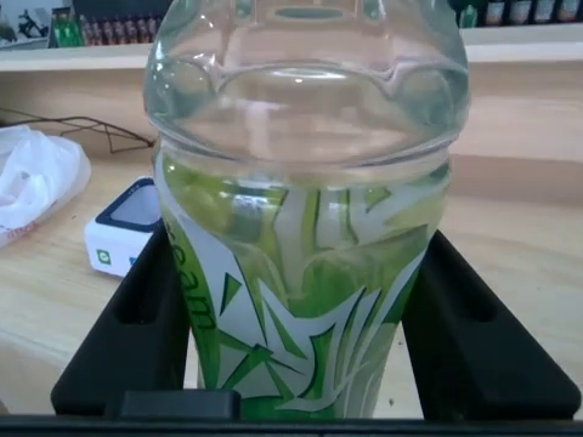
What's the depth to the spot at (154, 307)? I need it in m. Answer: 0.085 meters from the camera.
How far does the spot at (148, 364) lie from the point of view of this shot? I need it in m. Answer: Its depth is about 0.070 meters.
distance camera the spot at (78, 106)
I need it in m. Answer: 0.826 meters from the camera.
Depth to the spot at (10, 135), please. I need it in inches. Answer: Looks like 24.2 inches.
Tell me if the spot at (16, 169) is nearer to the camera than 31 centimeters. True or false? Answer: False.
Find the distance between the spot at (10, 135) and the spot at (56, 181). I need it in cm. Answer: roughly 19.1 centimeters
